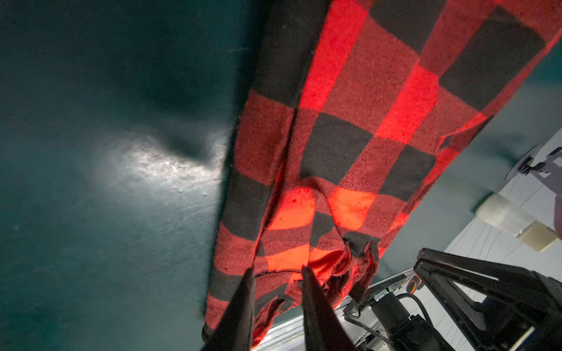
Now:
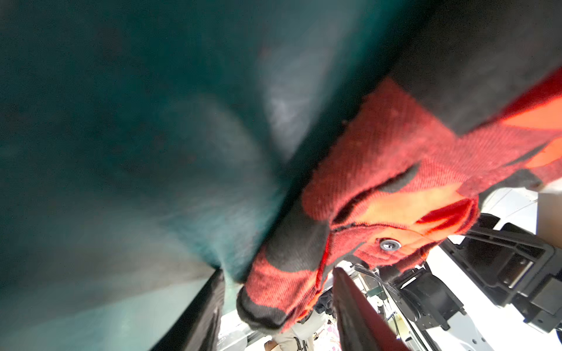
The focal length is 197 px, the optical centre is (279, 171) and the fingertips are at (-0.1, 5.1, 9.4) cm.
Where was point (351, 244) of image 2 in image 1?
[272, 285]
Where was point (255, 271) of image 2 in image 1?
[208, 305]
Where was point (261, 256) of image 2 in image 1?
[209, 295]
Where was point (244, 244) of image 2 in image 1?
[194, 285]
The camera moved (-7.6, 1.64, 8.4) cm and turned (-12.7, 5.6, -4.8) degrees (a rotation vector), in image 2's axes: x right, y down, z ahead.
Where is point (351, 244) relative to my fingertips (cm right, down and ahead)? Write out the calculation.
Match in image 1: (272, 285)
Lens distortion: small
With the camera's turn undone = (272, 285) rotated by (12.7, -5.6, 4.8) degrees = (247, 232)
Parallax in x = 247 - 351 = -104 px
Pixels from centre = 247 - 279 = -32 px
Depth = (focal length * move right - pixels from centre * move ahead) / parallax = (197 * (-7.6) - (-32) * 8.4) / (-104) = (-1497.2 - (-268.8)) / (-104) = -1228.4 / (-104) = 11.8 cm
Right of the camera ≈ 4.4 cm
Down from the camera ≈ 4.1 cm
From the fingertips = (right, down, depth) - fingertips = (4.4, 4.1, 11.8) - (-0.1, 5.1, 9.4) = (4.5, -1.0, 2.4) cm
Is that point where the fingertips would close? no
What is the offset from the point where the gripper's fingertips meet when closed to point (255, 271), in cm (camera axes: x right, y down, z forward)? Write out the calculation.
Match in image 1: (208, 305)
Lens distortion: small
With the camera's turn undone = (208, 305) rotated by (12.7, -5.6, 4.8) degrees = (186, 246)
Parallax in x = 186 - 255 = -69 px
Pixels from centre = 186 - 279 = -93 px
Depth = (focal length * move right - pixels from centre * move ahead) / parallax = (197 * (-7.6) - (-93) * 8.4) / (-69) = (-1497.2 - (-781.2)) / (-69) = -716 / (-69) = 10.4 cm
Right of the camera ≈ -1.3 cm
Down from the camera ≈ 5.0 cm
From the fingertips = (right, down, depth) - fingertips = (-1.3, 5.0, 10.4) - (-0.1, 5.1, 9.4) = (-1.2, -0.1, 1.0) cm
Is that point where the fingertips would close? maybe
